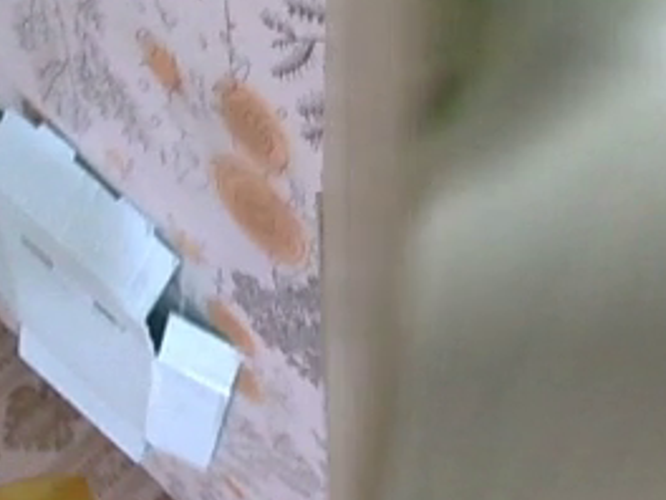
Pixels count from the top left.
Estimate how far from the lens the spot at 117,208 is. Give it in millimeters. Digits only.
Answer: 401
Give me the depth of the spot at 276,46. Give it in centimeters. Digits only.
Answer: 24.0
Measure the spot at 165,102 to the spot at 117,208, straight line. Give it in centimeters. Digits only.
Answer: 10.1
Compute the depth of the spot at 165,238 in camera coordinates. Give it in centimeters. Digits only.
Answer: 39.4
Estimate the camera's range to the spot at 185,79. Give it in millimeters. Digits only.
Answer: 289
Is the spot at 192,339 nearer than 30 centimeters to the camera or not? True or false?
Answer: false
